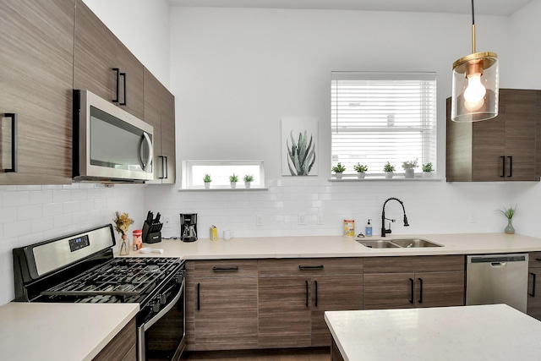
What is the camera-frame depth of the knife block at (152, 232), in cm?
279.7
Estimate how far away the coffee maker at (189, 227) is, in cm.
286.1
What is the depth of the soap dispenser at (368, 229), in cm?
300.2
